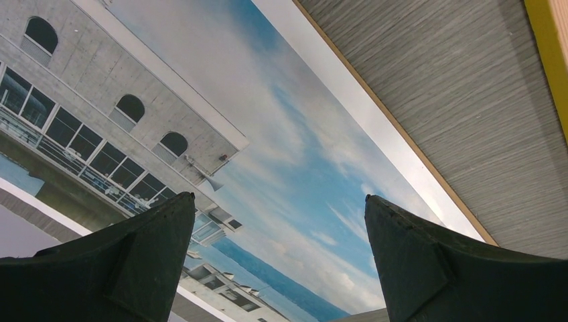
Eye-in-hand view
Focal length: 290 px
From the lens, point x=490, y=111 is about 15.3 centimetres away.
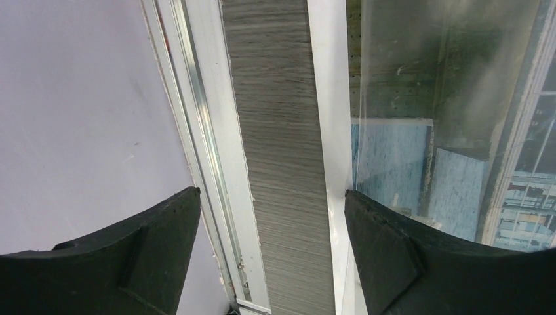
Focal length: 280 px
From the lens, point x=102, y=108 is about 17.9 centimetres away.
